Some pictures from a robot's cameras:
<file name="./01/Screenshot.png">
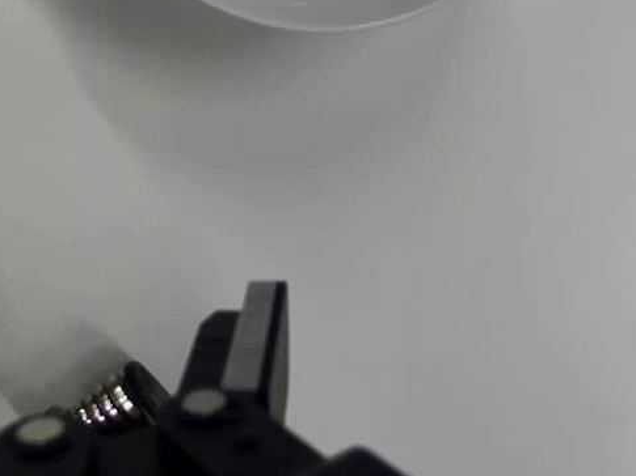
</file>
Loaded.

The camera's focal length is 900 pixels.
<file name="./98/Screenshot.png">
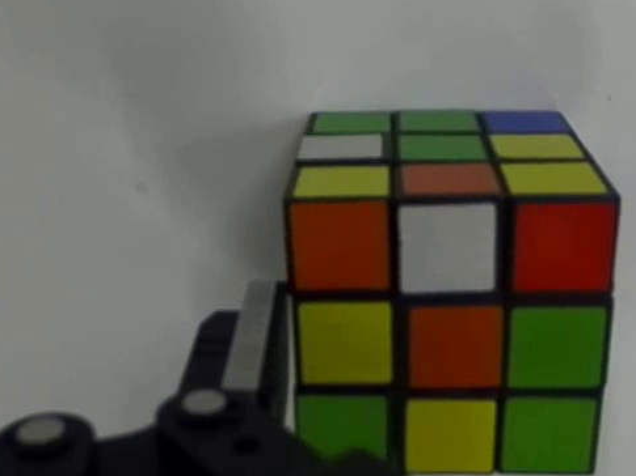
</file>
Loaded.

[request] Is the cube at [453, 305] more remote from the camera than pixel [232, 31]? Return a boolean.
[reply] false
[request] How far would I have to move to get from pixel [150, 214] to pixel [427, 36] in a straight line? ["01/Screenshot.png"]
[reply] It comes to 13.0 cm.
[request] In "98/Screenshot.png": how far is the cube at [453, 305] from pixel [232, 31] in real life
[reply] Straight line: 7.8 cm.
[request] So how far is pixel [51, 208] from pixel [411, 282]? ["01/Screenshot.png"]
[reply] My estimate is 15.0 cm.
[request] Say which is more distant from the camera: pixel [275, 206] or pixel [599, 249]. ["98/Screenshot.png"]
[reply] It's pixel [275, 206].
